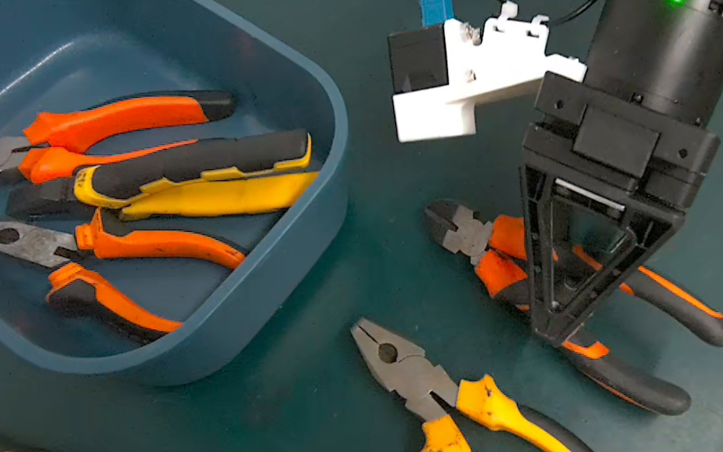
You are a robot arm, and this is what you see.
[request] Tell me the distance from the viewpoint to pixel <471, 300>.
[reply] 10.7in
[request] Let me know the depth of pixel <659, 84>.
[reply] 6.9in
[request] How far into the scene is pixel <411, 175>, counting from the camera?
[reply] 12.4in
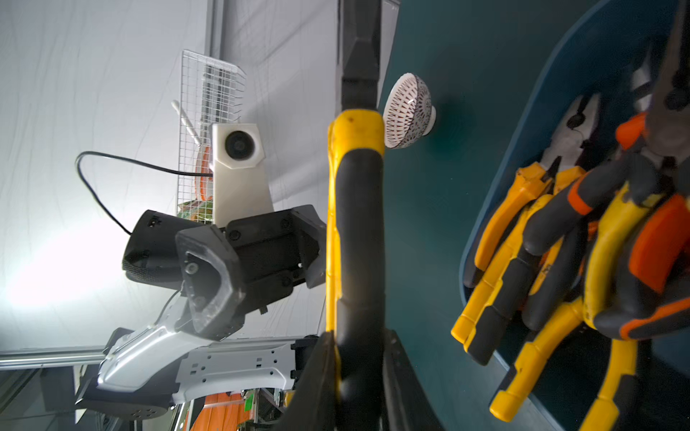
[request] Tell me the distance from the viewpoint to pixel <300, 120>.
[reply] 24.9in
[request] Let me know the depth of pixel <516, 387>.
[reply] 6.2in
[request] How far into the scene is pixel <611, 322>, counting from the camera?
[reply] 4.9in
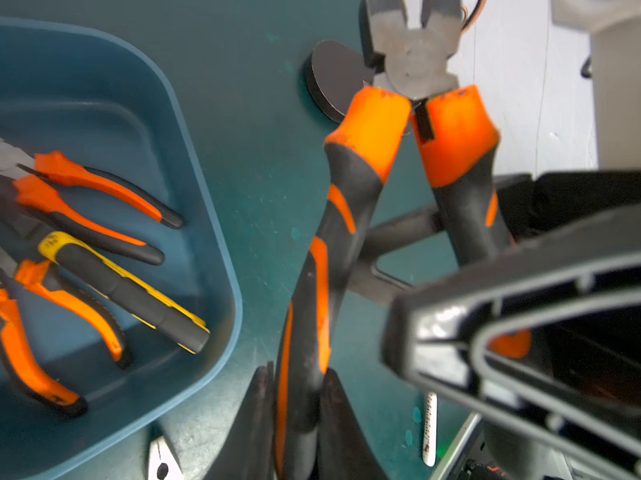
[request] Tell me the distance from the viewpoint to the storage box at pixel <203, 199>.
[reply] 7.7in
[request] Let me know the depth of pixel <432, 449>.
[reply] 14.3in
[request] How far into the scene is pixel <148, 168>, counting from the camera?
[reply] 9.1in
